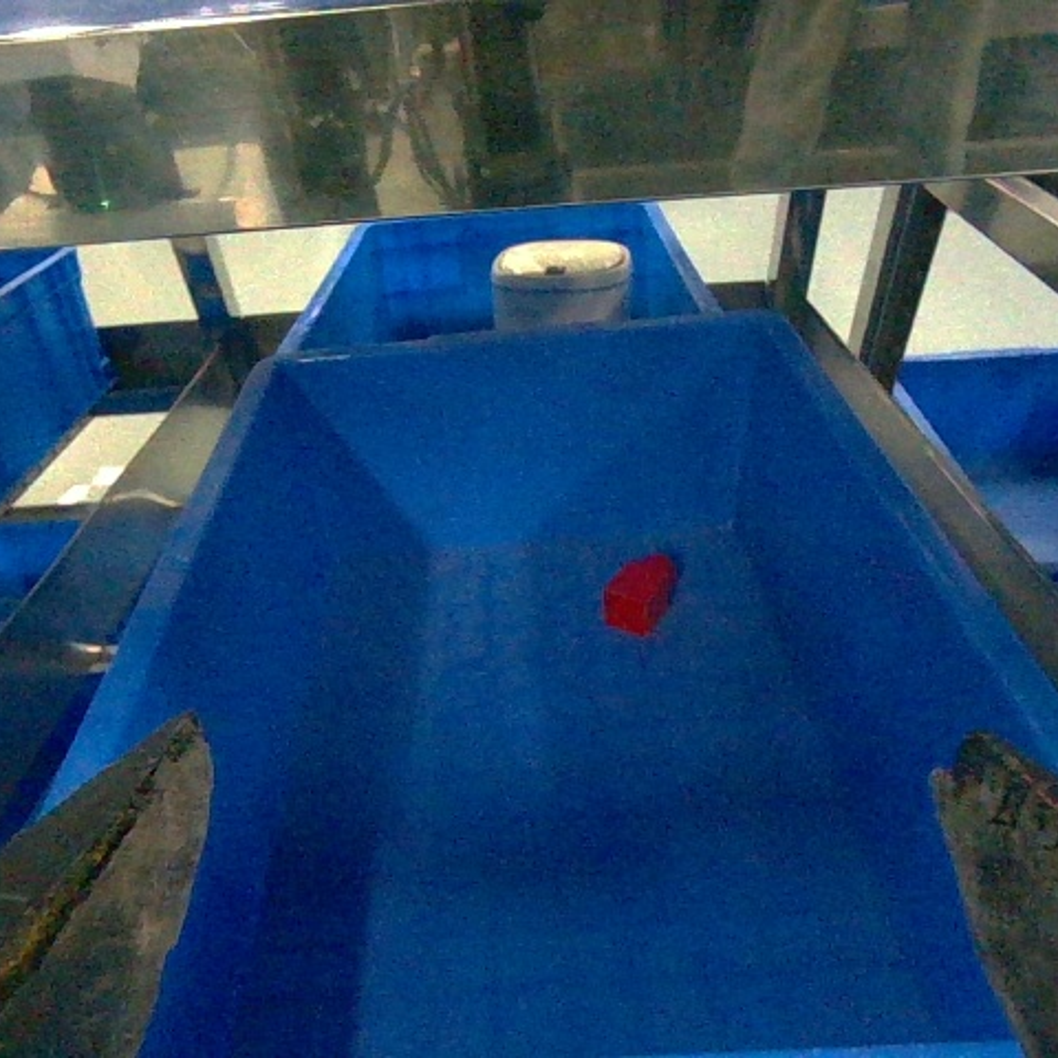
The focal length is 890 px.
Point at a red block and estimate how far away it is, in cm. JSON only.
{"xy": [640, 596], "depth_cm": 58.2}
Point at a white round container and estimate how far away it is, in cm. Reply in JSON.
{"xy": [563, 285], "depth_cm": 81.1}
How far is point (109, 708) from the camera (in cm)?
33.8
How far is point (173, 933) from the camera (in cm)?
9.1
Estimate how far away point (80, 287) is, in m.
1.012
